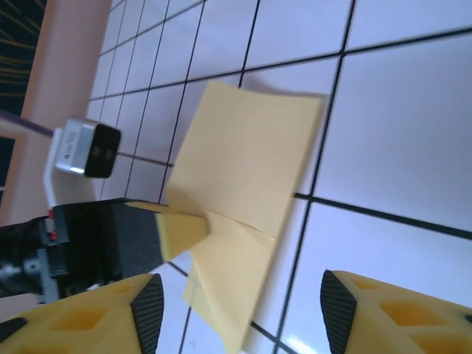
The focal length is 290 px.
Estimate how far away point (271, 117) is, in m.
0.23
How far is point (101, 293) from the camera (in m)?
0.08
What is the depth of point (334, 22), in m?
0.20
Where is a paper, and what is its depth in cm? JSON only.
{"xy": [247, 162], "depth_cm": 23.3}
